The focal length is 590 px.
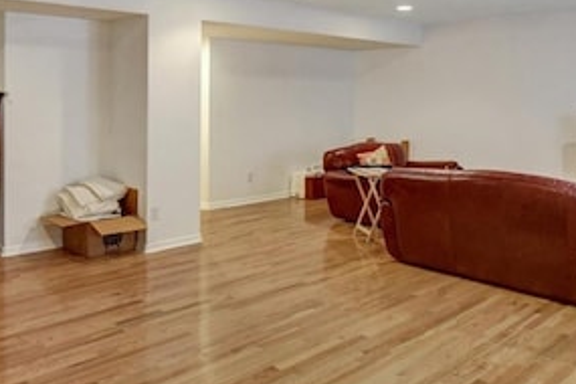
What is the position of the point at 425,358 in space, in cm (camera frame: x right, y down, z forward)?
(69, 83, 333)

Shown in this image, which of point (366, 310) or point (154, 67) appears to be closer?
point (366, 310)

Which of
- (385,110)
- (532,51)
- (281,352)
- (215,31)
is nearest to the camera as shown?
(281,352)

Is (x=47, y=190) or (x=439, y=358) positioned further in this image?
(x=47, y=190)

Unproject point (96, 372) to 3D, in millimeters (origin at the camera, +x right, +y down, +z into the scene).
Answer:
(-948, 864, 2978)

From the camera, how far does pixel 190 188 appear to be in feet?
17.5

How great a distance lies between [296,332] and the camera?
3.59 m

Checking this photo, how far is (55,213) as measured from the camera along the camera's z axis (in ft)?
16.7

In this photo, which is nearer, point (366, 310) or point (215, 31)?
point (366, 310)

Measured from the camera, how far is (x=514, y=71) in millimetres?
7258

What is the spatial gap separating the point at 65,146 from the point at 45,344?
90.7 inches

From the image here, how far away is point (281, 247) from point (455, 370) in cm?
245

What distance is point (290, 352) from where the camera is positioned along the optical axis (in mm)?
3321

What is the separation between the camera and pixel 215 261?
16.2 ft

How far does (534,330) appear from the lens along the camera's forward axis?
3770mm

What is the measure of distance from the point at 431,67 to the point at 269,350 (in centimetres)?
554

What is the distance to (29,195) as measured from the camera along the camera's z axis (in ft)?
16.2

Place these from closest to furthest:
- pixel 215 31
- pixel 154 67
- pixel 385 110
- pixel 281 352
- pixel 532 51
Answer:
pixel 281 352, pixel 154 67, pixel 215 31, pixel 532 51, pixel 385 110

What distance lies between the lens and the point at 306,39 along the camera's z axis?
6.92 m

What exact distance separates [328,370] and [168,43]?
9.80 ft

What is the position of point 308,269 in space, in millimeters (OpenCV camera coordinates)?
(135, 577, 4803)

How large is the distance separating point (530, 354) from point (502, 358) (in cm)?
18

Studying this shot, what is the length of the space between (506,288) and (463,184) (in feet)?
2.52
